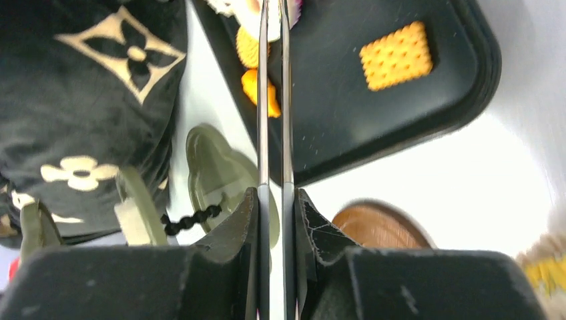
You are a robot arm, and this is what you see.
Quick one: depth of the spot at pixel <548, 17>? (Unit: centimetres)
Approximately 14.0 cm
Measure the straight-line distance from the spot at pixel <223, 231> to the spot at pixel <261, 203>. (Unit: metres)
Approximately 0.030 m
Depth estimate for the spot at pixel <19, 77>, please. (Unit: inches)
Approximately 13.4 in
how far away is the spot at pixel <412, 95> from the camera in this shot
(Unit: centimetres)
Approximately 20.1 cm
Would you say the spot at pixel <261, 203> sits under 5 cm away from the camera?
No
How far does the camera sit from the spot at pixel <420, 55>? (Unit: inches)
Approximately 7.1 in
